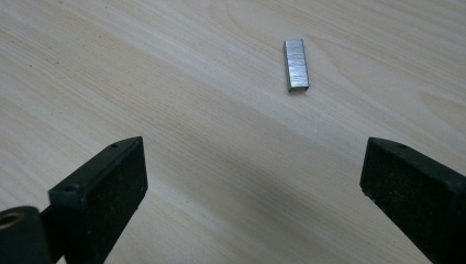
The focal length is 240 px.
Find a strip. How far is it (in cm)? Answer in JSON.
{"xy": [296, 64], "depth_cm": 16.0}
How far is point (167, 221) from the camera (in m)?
0.148
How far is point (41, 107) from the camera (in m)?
0.170
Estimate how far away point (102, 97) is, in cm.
17.0
